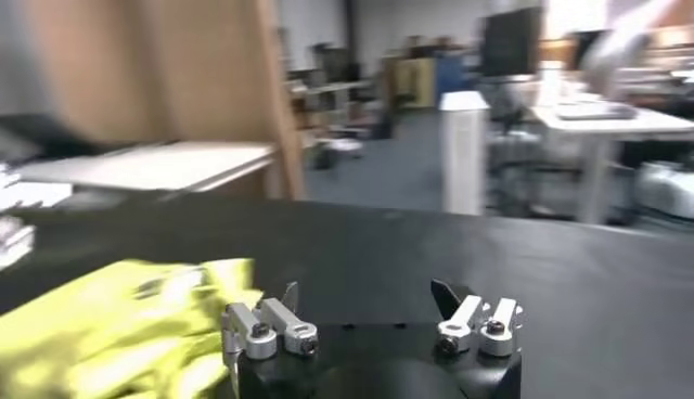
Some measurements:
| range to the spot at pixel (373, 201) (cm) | 294 |
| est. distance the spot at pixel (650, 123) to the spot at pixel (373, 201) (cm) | 198 |
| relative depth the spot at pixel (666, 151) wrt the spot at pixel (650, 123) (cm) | 189 |
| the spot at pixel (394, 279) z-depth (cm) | 45 |
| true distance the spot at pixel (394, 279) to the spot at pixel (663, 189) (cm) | 260 |
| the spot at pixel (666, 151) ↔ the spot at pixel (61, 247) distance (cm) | 404 |
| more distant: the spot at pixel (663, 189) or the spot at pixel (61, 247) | spot at pixel (663, 189) |
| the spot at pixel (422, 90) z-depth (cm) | 683 |
